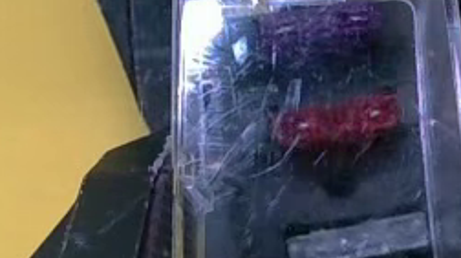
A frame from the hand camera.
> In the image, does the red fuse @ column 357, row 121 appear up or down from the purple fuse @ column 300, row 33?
down
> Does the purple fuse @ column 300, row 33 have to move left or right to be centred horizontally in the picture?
left
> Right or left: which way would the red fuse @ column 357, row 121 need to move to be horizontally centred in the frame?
left
